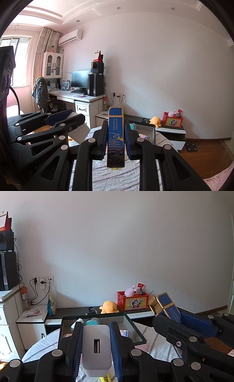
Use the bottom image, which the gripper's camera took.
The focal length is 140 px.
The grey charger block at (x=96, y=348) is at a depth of eleven centimetres.
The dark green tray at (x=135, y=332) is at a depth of fifty-one centimetres.
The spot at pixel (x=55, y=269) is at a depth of one hundred forty-three centimetres.
